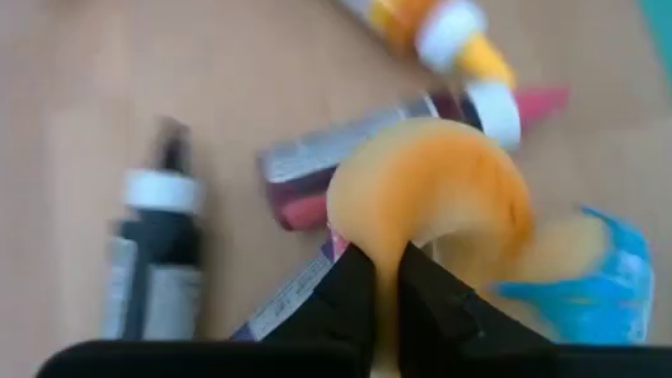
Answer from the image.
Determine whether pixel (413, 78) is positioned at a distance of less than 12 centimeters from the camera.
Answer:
No.
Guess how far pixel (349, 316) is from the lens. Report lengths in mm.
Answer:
65 millimeters.
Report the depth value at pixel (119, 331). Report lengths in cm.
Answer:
14.8 centimeters.
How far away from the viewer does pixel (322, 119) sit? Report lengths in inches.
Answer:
7.6 inches.
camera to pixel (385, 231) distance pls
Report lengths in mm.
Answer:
97 millimeters.
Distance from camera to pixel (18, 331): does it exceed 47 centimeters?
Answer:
No.
